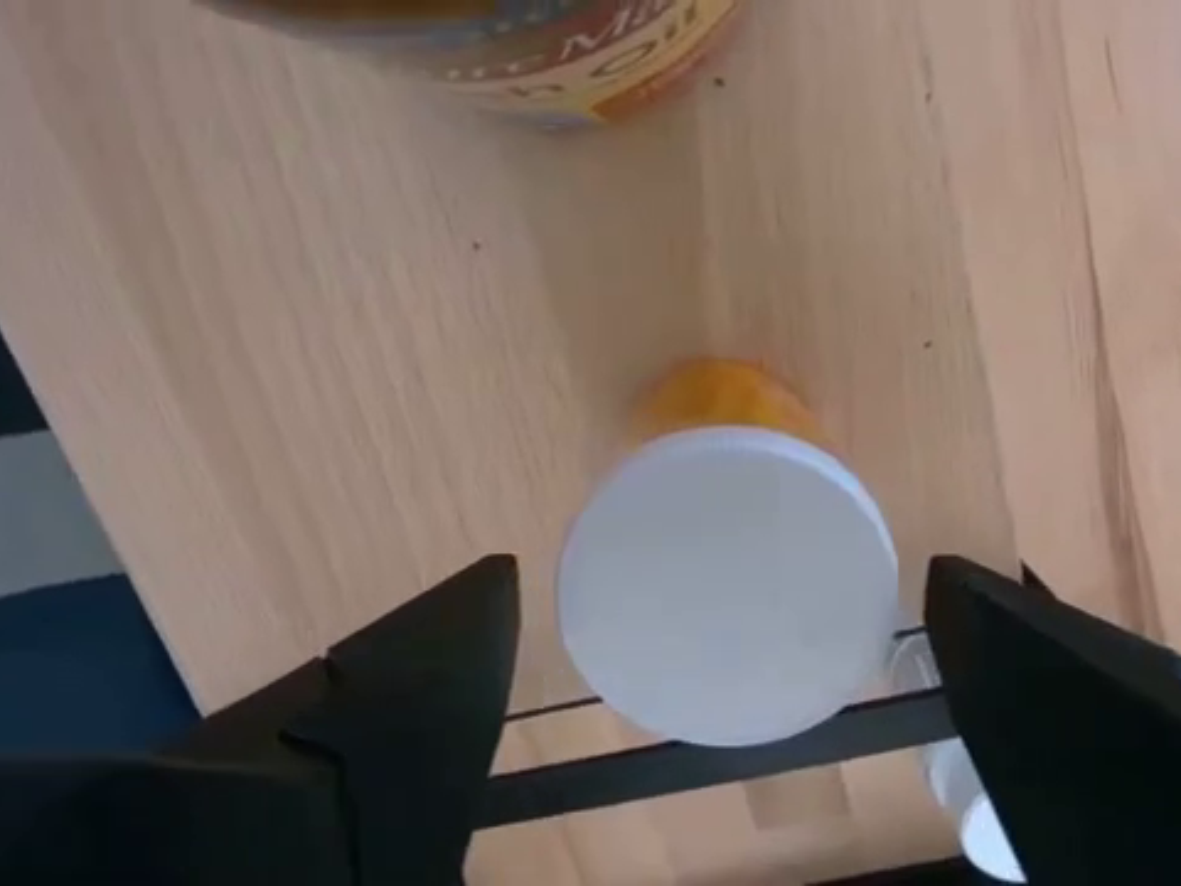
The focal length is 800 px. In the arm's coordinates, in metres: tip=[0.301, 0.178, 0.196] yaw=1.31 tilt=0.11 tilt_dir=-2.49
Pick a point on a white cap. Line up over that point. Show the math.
White cap: pixel (729, 554)
Spot straight below the gripper: (733, 584)
Offset right in the picture ~ 0.000 m
Offset up in the picture ~ 0.007 m
Picture right, in the arm's axes = (cos(yaw), sin(yaw)) = (cos(1.31), sin(1.31)) = (0.258, 0.966)
Picture up, in the arm's axes = (-sin(yaw), cos(yaw)) = (-0.966, 0.258)
Move = offset right * picture right + offset up * picture up = 0.000 * (0.258, 0.966) + 0.007 * (-0.966, 0.258) = (-0.007, 0.002) m
New position = tip + move = (0.301, 0.178) + (-0.007, 0.002) = (0.294, 0.180) m
Length of the move = sqrt((-0.007)**2 + 0.002**2) = 0.007 m
Lined up already (within 0.02 m)? 0.007 < 0.02, so yes
